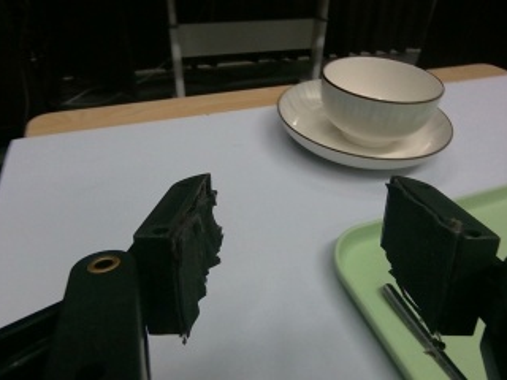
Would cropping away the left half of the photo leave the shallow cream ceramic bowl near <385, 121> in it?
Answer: yes
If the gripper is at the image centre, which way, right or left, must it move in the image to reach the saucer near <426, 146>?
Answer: right
